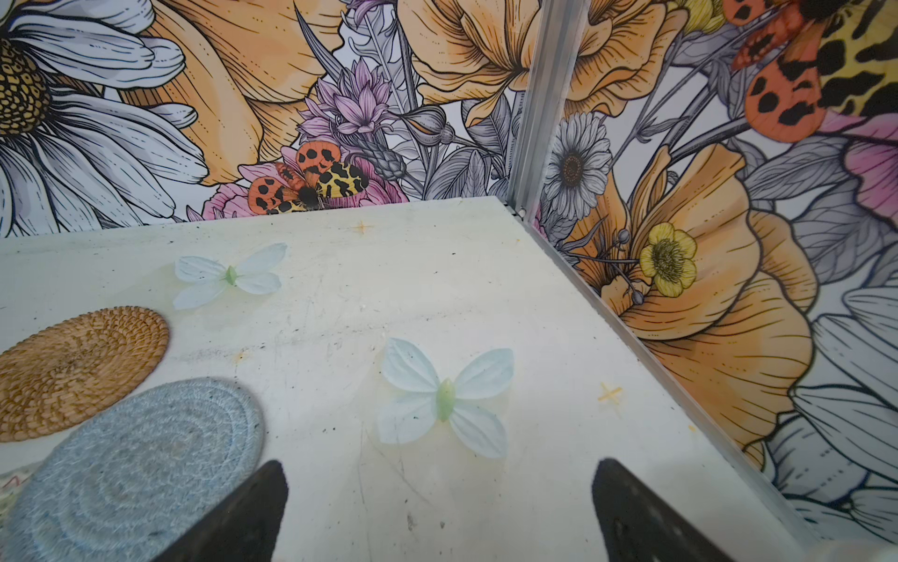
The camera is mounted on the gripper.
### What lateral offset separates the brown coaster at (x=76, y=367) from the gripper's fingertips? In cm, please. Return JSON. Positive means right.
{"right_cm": -25.9}

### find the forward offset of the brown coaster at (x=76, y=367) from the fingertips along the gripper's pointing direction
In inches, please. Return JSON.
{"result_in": 4.8}

